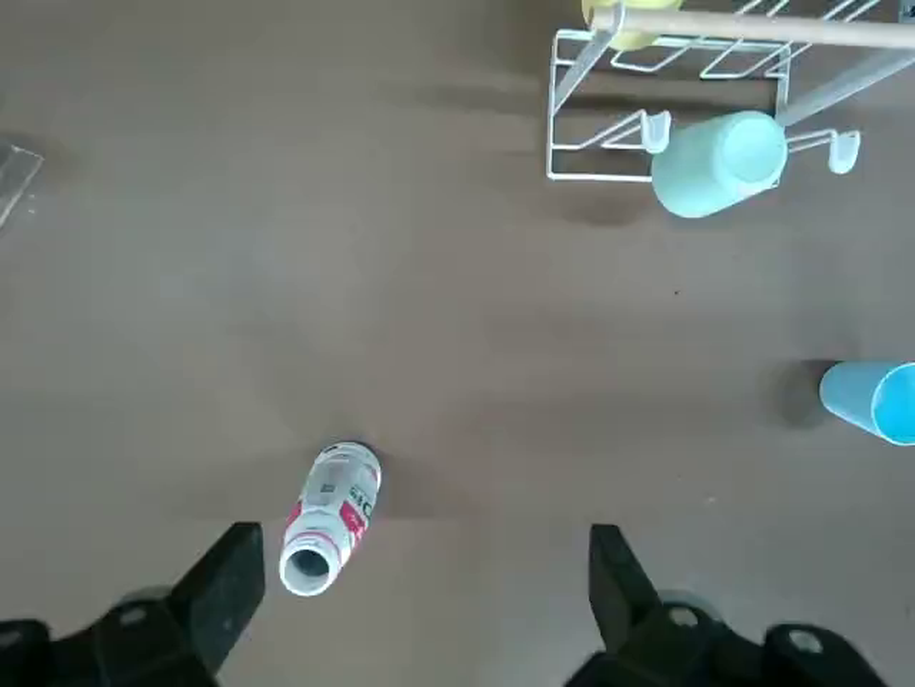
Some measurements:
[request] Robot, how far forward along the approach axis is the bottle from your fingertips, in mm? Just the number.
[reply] 233
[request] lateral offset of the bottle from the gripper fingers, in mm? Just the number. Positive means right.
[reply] -89
